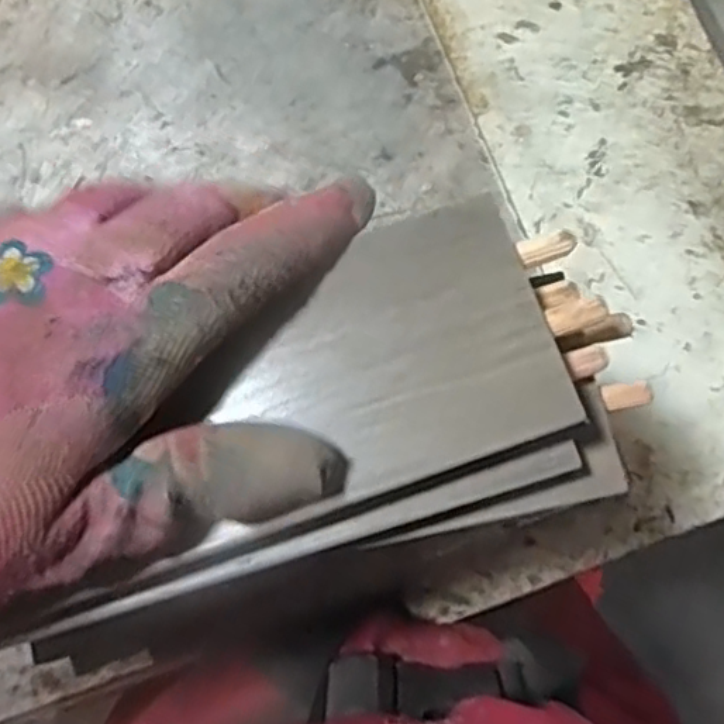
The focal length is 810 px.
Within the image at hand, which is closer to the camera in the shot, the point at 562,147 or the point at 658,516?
the point at 658,516

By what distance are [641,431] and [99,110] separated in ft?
1.25

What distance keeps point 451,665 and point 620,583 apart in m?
1.07

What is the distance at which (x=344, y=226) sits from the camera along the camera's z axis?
0.21 m

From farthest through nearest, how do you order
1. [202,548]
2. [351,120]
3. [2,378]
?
[351,120]
[202,548]
[2,378]

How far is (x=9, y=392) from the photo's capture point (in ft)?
0.56

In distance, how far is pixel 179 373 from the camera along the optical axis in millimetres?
192

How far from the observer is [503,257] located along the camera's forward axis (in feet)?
0.71

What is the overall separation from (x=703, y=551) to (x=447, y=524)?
120.3 cm

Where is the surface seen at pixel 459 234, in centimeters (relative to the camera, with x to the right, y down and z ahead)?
(2.7, -3.5, 21.7)

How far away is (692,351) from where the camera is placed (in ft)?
1.53

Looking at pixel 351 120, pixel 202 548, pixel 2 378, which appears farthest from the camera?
pixel 351 120

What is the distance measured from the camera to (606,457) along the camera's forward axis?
232mm

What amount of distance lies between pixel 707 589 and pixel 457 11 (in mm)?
1072

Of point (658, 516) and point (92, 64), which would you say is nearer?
point (658, 516)

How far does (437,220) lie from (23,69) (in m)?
0.41

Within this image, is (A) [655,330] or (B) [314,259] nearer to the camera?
(B) [314,259]

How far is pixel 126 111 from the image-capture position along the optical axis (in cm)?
50.2

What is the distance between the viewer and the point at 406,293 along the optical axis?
214 mm

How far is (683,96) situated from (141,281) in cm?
43.1

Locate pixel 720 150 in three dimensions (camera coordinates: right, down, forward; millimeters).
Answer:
(225, -134, 492)

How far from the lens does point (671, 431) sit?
0.46m

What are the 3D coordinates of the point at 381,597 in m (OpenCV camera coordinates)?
(0.010, 0.119, 0.442)
